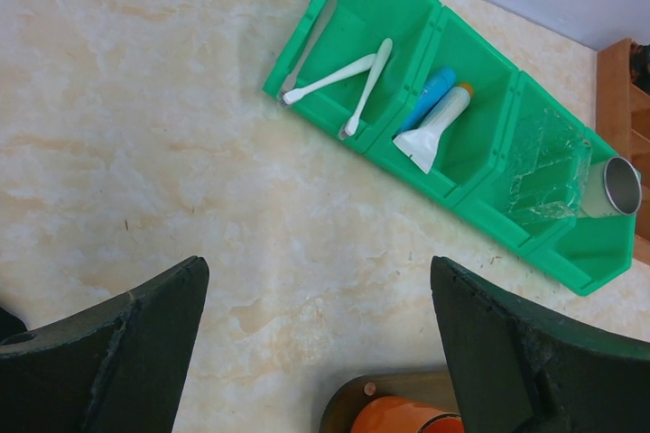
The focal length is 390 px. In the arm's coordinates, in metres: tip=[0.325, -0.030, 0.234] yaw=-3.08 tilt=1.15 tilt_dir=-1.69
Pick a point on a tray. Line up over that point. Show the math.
Tray: pixel (397, 389)
Spot straight below the gripper: (220, 293)
Gap right in the picture ≈ 0.170 m
Gap up in the picture ≈ -0.088 m
Picture right, in the arm's axes = (cos(yaw), sin(yaw)) = (cos(-3.08), sin(-3.08)) = (-0.998, -0.062)
Picture up, in the arm's axes = (-sin(yaw), cos(yaw)) = (0.062, -0.998)
Move = gap right × picture right + gap up × picture up = 0.170 × (-0.998, -0.062) + (-0.088) × (0.062, -0.998) = (-0.175, 0.077) m
New position = tip + move = (0.325, -0.030) + (-0.175, 0.077) = (0.150, 0.047) m
Length of the move = √((-0.175)² + 0.077²) = 0.191 m
Lined up before moving (within 0.02 m)? 0.191 ≥ 0.02, so no
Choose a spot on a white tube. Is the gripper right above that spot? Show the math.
White tube: pixel (434, 126)
Spot straight below the gripper: (220, 293)
Gap right in the picture ≈ 0.203 m
Gap up in the picture ≈ 0.177 m
Picture right, in the arm's axes = (cos(yaw), sin(yaw)) = (cos(-3.08), sin(-3.08)) = (-0.998, -0.062)
Picture up, in the arm's axes = (-sin(yaw), cos(yaw)) = (0.062, -0.998)
Move = gap right × picture right + gap up × picture up = 0.203 × (-0.998, -0.062) + 0.177 × (0.062, -0.998) = (-0.192, -0.189) m
New position = tip + move = (0.325, -0.030) + (-0.192, -0.189) = (0.133, -0.219) m
Length of the move = √((-0.192)² + (-0.189)²) = 0.269 m
Lined up (within 0.02 m)? 0.269 ≥ 0.02, so no
